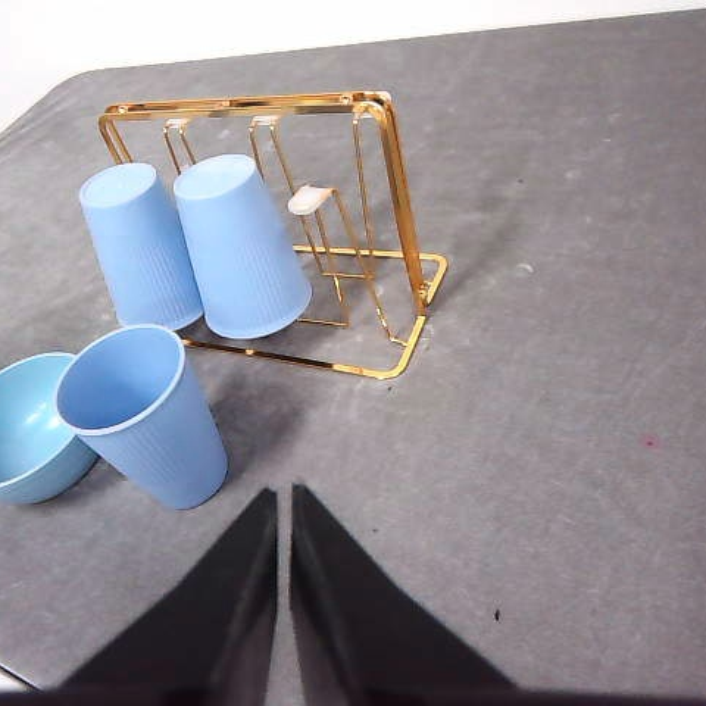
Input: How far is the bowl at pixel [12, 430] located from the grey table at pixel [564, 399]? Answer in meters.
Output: 0.396
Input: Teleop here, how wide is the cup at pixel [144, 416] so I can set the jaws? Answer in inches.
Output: 2.8
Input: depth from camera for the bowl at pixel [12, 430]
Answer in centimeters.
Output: 51.3
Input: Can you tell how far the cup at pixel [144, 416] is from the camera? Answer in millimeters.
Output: 356
